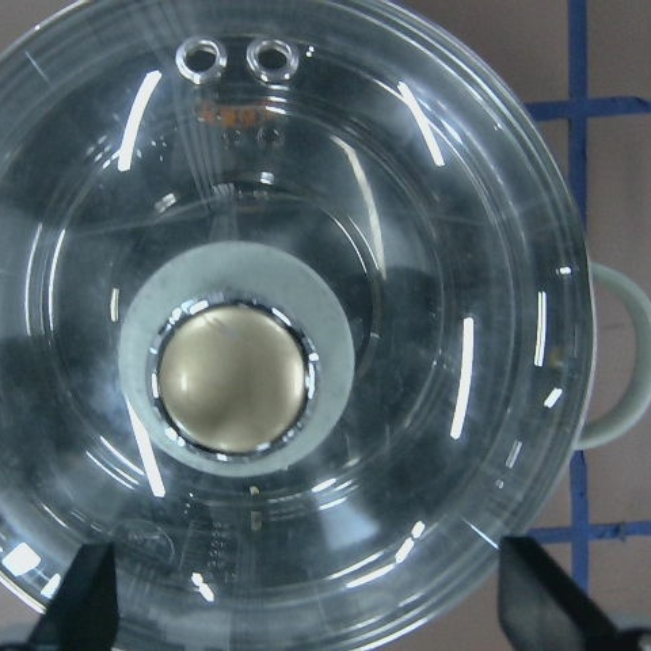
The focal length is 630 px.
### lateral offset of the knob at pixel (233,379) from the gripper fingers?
For the knob at pixel (233,379): 0.7 inches left.

